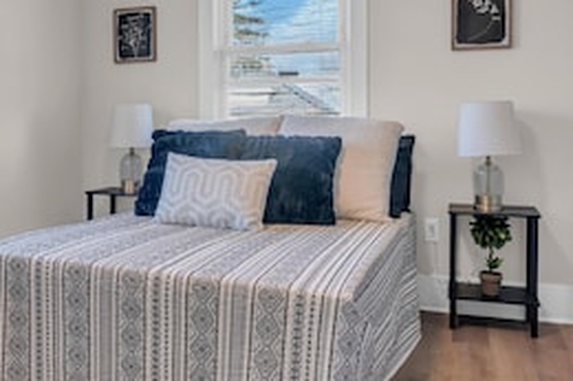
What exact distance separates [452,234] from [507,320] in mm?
569

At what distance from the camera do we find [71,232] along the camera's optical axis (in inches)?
103

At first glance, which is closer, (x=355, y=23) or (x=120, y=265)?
(x=120, y=265)

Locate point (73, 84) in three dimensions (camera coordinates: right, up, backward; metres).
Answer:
(-1.44, 0.71, -4.32)

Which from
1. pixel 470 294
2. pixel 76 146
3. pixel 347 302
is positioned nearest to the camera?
pixel 347 302

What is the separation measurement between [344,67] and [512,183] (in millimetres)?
1111

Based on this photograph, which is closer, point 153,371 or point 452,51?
point 153,371

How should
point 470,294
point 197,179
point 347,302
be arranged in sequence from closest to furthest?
point 347,302 → point 197,179 → point 470,294

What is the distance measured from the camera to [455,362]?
313 centimetres

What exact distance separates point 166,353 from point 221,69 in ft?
8.11

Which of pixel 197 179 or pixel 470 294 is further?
pixel 470 294

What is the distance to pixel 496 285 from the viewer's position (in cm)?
367

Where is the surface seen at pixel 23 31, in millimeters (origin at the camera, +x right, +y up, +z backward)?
(-1575, 948, -3766)

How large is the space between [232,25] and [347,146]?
133 cm

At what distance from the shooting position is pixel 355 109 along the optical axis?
3976 mm

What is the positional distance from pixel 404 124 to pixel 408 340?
4.26 ft

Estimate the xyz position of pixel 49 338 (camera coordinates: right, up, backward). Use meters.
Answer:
(-0.79, -0.49, -2.18)

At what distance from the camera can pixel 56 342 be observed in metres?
2.18

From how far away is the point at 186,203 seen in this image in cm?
290

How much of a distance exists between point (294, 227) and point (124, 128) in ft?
5.13

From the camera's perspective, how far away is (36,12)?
12.7 feet

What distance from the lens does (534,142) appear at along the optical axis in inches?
150

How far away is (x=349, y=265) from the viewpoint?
2.23 meters
